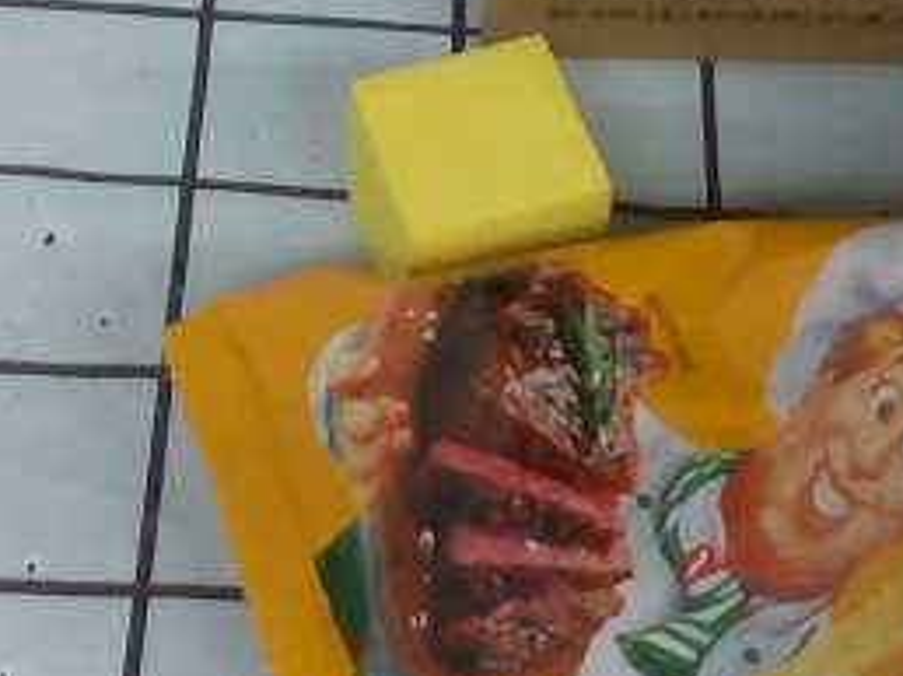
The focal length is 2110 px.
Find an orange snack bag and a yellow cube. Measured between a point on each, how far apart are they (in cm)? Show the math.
Orange snack bag: pixel (750, 593), depth ≈ 28.1 cm
Yellow cube: pixel (470, 145), depth ≈ 35.7 cm
Gap in the image plane ≈ 7.5 cm
Depth gap = 35.7 − 28.1 = 7.6 cm
Distance = √(gap in the image plane² + depth gap²) = √(7.5² + 7.6²) = 10.7 cm
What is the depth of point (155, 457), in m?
0.359
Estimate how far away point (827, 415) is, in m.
0.298
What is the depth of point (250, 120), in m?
0.403
